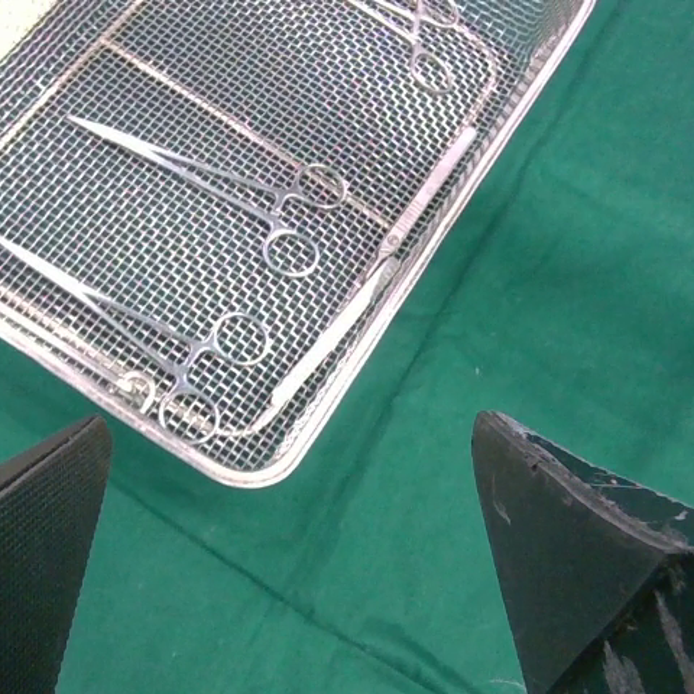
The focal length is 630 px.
- Which of the instrument at pixel column 422, row 61 and the scissors at pixel column 90, row 297 is closer to the fingertips of the robot arm?
- the scissors
- Give the horizontal offset in the image from the fingertips to the green cloth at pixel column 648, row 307.
- 21.4 cm to the right
- What forward distance along the approach axis separates the fingertips from the green cloth?
- approximately 17.7 cm
